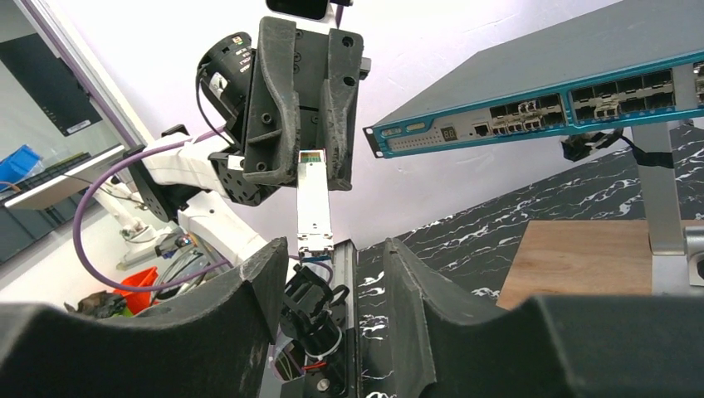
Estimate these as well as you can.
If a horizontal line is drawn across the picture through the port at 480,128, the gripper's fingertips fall below it.
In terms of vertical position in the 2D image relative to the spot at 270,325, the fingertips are further up.
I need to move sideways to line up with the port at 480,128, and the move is 5.1 inches to the right.
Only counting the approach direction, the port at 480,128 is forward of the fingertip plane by 7.3 inches.
